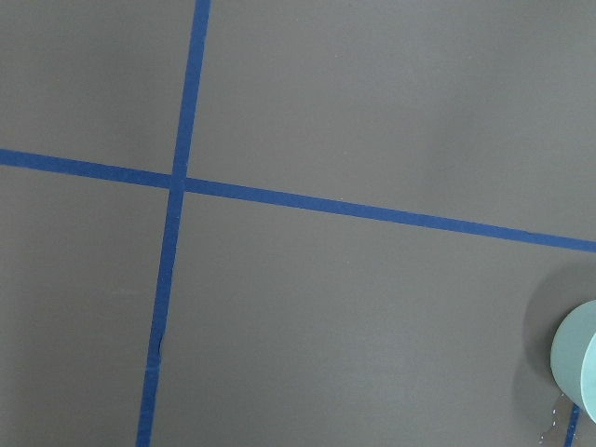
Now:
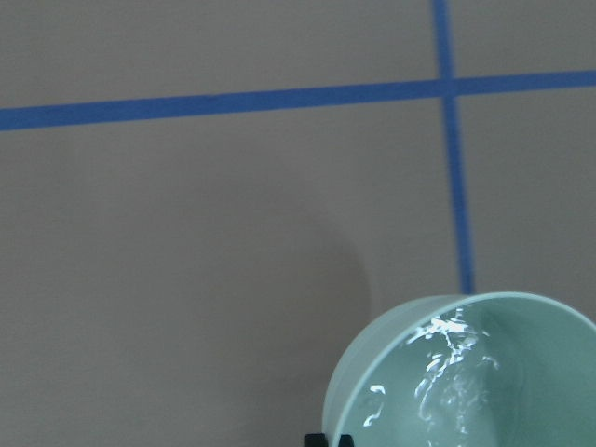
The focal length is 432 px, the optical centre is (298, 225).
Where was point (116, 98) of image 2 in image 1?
out of view
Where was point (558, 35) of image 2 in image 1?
[284, 165]
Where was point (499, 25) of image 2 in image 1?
[232, 146]
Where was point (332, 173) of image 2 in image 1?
[53, 227]
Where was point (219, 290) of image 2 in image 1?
out of view
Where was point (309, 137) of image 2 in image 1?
[39, 194]
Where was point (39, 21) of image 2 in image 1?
out of view
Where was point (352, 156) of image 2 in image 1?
[74, 218]
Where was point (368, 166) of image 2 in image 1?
[87, 228]
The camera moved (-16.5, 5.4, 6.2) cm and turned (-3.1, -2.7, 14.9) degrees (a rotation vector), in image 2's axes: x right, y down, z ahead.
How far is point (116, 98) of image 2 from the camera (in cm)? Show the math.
Same point in image 1: out of view, so can't triangulate
Depth ≈ 20.9 cm
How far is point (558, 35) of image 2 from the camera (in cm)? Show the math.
Same point in image 1: (284, 165)
Lens distortion: small
Corrected for the turn = (284, 165) rotated by (3.1, 2.7, -14.9) degrees = (286, 144)
Shift in x = 286 - 558 = -272 px
Pixels from centre = 286 - 298 = -12 px
Depth = (focal length × move right - pixels from centre × move ahead) / shift = (432 × (-16.5) - (-12) × 6.2) / (-272) = (-7128 - (-74.4)) / (-272) = -7053.6 / (-272) = 25.9 cm
